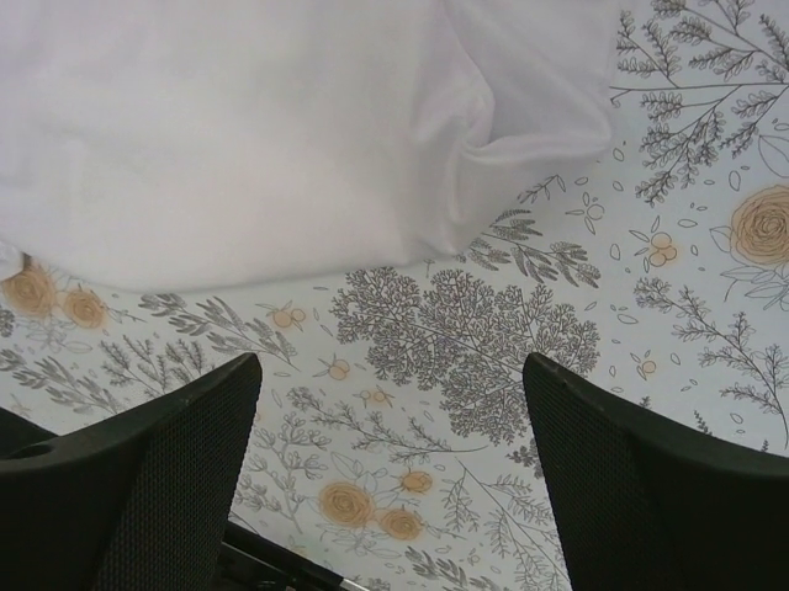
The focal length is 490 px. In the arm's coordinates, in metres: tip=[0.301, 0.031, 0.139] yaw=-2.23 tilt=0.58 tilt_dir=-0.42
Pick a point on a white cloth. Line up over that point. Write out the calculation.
White cloth: at (192, 144)
Going straight down, the gripper lands at: (429, 264)
Gap right in the picture ≈ -0.134 m
Gap up in the picture ≈ 0.064 m
Picture right, in the arm's axes = (cos(yaw), sin(yaw)) = (cos(-2.23), sin(-2.23)) = (-0.612, -0.790)
Picture up, in the arm's axes = (-sin(yaw), cos(yaw)) = (0.790, -0.612)
Move = gap right · picture right + gap up · picture up = -0.134 · (-0.612, -0.790) + 0.064 · (0.790, -0.612) = (0.133, 0.067) m
New position = tip + move = (0.301, 0.031) + (0.133, 0.067) = (0.434, 0.098) m
Distance to move = √(0.133² + 0.067²) = 0.149 m
Lined up before moving (within 0.02 m)? 0.149 ≥ 0.02, so no
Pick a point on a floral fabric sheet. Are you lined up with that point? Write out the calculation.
Floral fabric sheet: at (636, 267)
Going straight down, the gripper lands at: (429, 264)
Gap right in the picture ≈ 0.109 m
Gap up in the picture ≈ 0.003 m
Picture right, in the arm's axes = (cos(yaw), sin(yaw)) = (cos(-2.23), sin(-2.23)) = (-0.612, -0.790)
Picture up, in the arm's axes = (-sin(yaw), cos(yaw)) = (0.790, -0.612)
Move = gap right · picture right + gap up · picture up = 0.109 · (-0.612, -0.790) + 0.003 · (0.790, -0.612) = (-0.064, -0.088) m
New position = tip + move = (0.301, 0.031) + (-0.064, -0.088) = (0.237, -0.057) m
Distance to move = √((-0.064)² + (-0.088)²) = 0.109 m
Lined up (within 0.02 m)? 0.109 ≥ 0.02, so no
